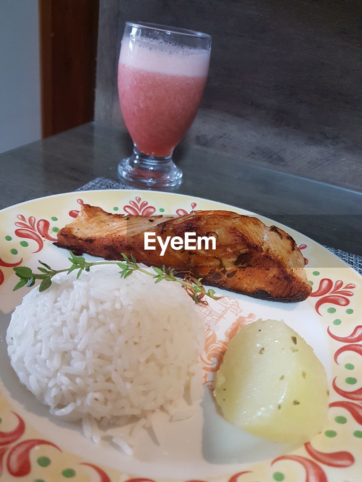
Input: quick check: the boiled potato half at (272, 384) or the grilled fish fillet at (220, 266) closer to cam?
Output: The boiled potato half.
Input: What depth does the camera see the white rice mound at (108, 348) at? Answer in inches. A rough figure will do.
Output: Around 12 in.
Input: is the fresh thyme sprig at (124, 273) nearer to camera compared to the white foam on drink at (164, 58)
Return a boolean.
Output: True
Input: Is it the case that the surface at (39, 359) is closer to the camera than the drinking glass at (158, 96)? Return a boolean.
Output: True
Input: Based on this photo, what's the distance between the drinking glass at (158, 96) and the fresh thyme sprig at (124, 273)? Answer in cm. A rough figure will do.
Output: Around 20 cm.
